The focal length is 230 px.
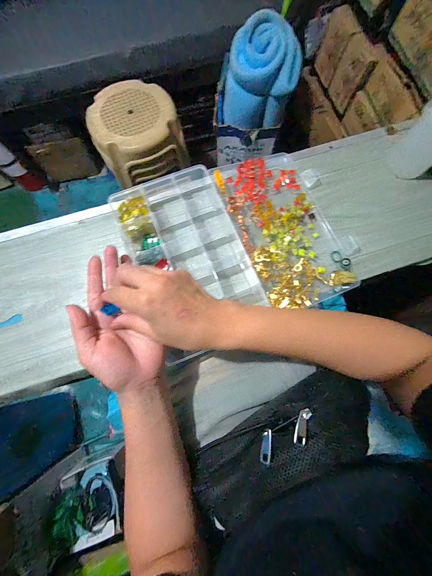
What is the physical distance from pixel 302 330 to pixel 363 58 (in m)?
0.913

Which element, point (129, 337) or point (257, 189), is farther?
point (257, 189)

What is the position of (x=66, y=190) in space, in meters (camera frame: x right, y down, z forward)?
(-0.885, -0.578, 1.376)

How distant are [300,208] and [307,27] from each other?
3.015 feet

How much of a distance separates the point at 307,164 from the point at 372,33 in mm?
580

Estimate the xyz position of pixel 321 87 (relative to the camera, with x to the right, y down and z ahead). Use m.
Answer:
(0.406, -0.772, 0.893)

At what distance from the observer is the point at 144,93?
0.848m

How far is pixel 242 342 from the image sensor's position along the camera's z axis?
23.3 cm

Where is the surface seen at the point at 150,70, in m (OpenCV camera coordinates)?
(-0.307, -1.026, 1.094)

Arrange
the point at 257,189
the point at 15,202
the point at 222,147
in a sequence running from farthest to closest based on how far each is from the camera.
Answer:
the point at 15,202 > the point at 222,147 > the point at 257,189

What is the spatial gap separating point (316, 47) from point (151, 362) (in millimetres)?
1197

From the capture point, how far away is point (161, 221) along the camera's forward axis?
1.322 ft

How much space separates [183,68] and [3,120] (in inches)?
33.94

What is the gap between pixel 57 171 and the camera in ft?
4.275

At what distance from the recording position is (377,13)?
1.986ft

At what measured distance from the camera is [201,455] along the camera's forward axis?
313mm

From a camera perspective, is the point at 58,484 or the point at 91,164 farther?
the point at 91,164

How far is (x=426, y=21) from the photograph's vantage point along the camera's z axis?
0.502m

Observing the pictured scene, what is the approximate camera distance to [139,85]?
33.80 inches

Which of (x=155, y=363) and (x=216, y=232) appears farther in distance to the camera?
(x=216, y=232)

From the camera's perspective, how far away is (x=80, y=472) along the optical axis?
0.877m

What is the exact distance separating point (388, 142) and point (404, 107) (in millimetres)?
352

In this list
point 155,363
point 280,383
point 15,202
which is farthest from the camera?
point 15,202
